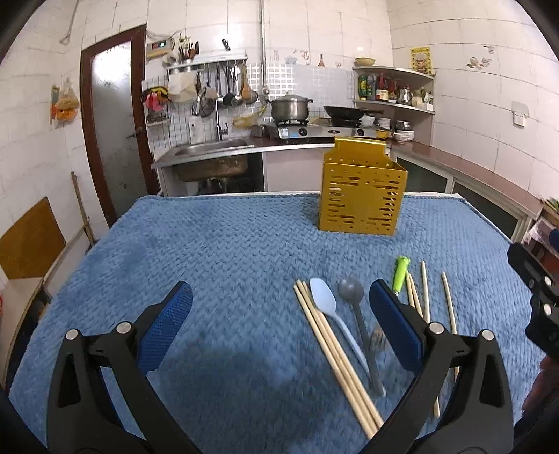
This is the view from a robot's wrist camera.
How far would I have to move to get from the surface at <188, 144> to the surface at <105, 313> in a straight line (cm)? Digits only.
146.7
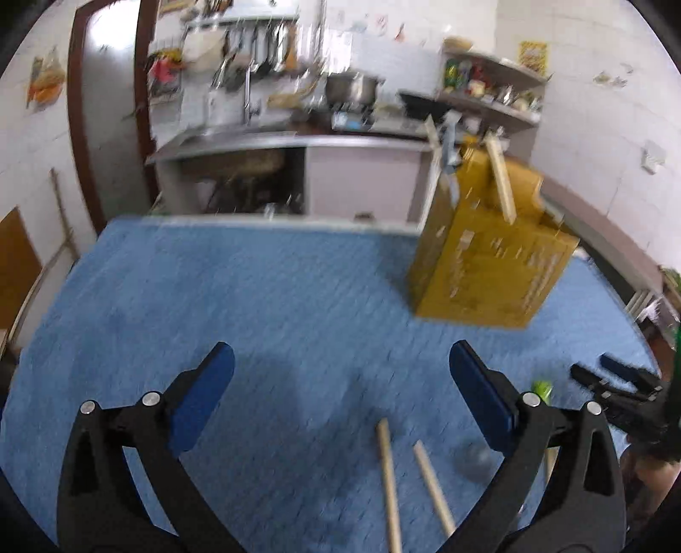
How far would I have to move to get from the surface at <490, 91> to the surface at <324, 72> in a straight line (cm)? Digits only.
107.1
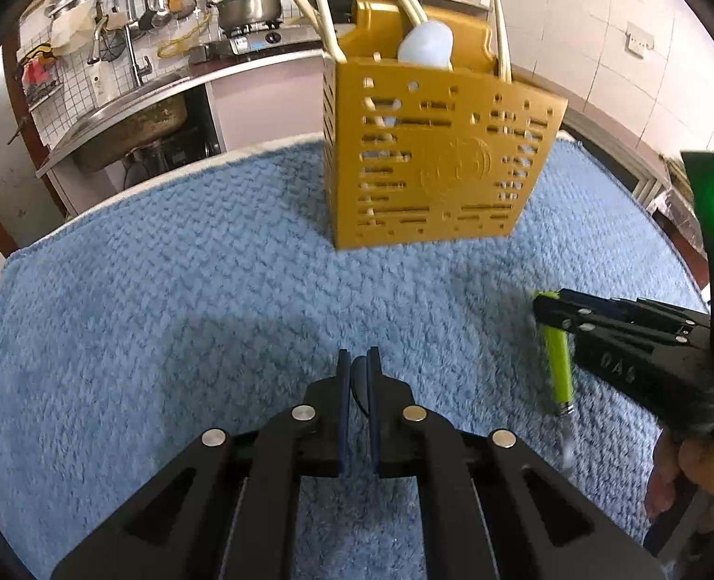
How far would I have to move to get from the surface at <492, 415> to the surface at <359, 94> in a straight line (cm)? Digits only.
18.3
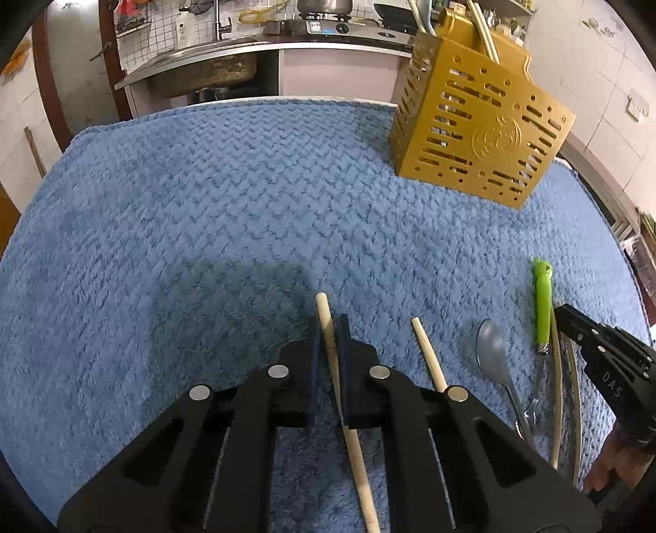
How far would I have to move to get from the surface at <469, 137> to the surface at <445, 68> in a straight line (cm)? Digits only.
6.3
